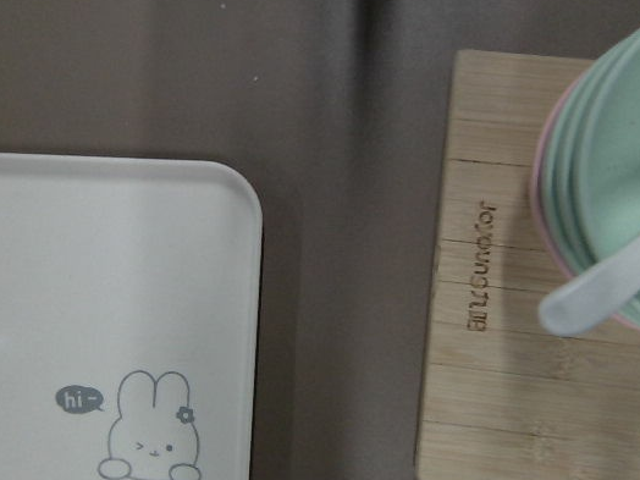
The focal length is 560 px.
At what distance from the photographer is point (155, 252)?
0.329m

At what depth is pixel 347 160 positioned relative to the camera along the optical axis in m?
0.324

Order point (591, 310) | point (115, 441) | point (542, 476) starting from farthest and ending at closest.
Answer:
point (115, 441) → point (542, 476) → point (591, 310)

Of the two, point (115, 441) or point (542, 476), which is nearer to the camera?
point (542, 476)

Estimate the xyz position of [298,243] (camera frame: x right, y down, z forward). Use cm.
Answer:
(-1.2, 0.2, 32.3)

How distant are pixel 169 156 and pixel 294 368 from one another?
0.469 ft

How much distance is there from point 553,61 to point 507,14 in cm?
4.0

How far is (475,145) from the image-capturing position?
1.012 ft

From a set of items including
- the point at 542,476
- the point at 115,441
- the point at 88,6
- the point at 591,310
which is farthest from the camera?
the point at 88,6

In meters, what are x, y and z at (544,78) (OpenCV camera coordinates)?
(0.123, -0.089, 0.309)

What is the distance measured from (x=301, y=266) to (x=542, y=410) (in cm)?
15.0

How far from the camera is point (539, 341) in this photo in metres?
0.299

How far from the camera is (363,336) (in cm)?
31.6

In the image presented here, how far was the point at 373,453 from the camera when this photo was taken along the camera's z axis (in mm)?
311

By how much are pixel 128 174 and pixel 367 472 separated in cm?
21.7

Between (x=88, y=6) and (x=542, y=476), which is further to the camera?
(x=88, y=6)

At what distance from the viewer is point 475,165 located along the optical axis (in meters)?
0.307

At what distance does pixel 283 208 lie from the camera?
0.325 m

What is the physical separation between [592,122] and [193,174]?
0.215m

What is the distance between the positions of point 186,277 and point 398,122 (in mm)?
151

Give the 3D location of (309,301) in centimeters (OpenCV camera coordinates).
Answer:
(-0.6, 3.5, 32.0)

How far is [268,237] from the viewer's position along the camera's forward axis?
1.066 feet

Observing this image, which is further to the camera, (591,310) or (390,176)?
(390,176)
